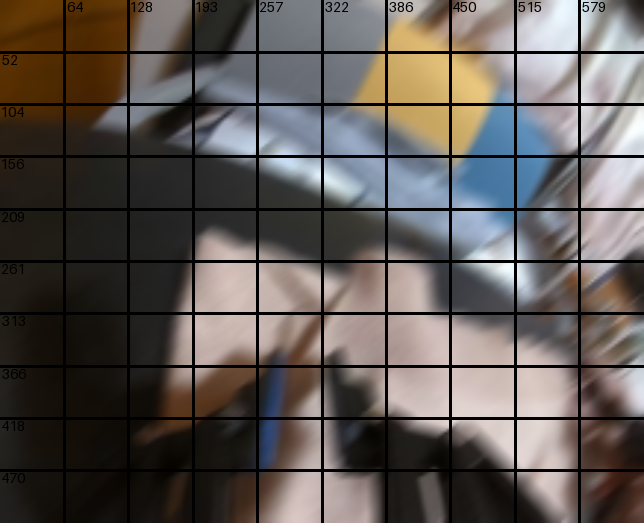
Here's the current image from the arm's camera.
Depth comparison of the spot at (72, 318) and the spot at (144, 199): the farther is the spot at (144, 199).
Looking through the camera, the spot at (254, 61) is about 61 cm away.
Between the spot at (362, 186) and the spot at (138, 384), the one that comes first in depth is the spot at (138, 384).
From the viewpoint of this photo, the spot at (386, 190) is 58 cm away.
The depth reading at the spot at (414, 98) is 67 cm.
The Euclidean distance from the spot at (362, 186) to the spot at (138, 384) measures 53 cm.
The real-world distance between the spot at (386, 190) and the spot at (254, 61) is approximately 51 cm.
